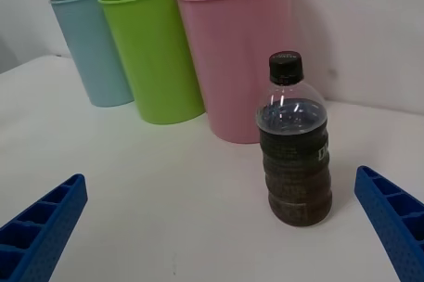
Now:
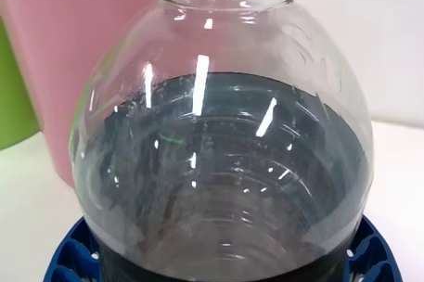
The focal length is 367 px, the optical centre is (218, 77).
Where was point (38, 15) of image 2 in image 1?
[205, 52]
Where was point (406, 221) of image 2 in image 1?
[391, 157]
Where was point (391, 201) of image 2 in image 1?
[387, 149]
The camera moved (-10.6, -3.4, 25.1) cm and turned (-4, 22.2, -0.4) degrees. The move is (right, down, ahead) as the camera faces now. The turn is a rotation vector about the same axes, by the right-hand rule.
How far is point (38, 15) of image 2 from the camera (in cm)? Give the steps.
In image 1: (205, 52)
Lens distortion: small
With the camera's turn undone = (205, 52) rotated by (4, -22.2, 0.4) degrees = (52, 21)
Parallax in x = 52 - 38 = 14 px
Pixels from centre = 52 - 218 = -166 px
Depth = (focal length · move right - pixels from centre · move ahead) / parallax = (367 · (-10.6) - (-166) · 25.1) / 14 = (-3890.2 - (-4166.6)) / 14 = 276.4 / 14 = 19.7 cm
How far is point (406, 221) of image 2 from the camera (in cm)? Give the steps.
In image 1: (391, 157)
Lens distortion: small
With the camera's turn undone = (391, 157) rotated by (4, -22.2, 0.4) degrees = (236, 125)
Parallax in x = 236 - 406 = -170 px
Pixels from centre = 236 - 218 = 18 px
Depth = (focal length · move right - pixels from centre · move ahead) / parallax = (367 · (-10.6) - 18 · 25.1) / (-170) = (-3890.2 - 451.8) / (-170) = -4342 / (-170) = 25.5 cm
